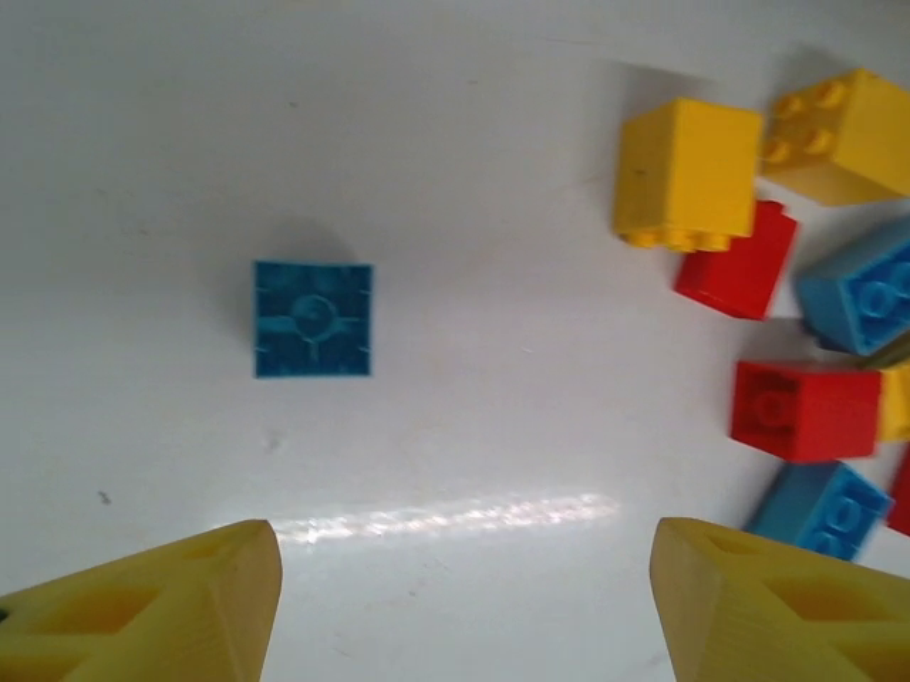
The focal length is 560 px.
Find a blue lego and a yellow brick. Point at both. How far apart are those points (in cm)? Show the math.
Blue lego: at (310, 309), depth ≈ 15.3 cm
Yellow brick: at (687, 152), depth ≈ 16.7 cm
Gap across the image ≈ 11.9 cm
Depth gap = 16.7 − 15.3 = 1.4 cm
Distance = √(gap across the image² + depth gap²) = √(11.9² + 1.4²) = 12.0 cm
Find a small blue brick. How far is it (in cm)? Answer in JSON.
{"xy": [855, 291], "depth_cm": 20.7}
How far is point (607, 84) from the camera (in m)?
0.191
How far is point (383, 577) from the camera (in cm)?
19.0
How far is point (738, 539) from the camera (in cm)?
8.0
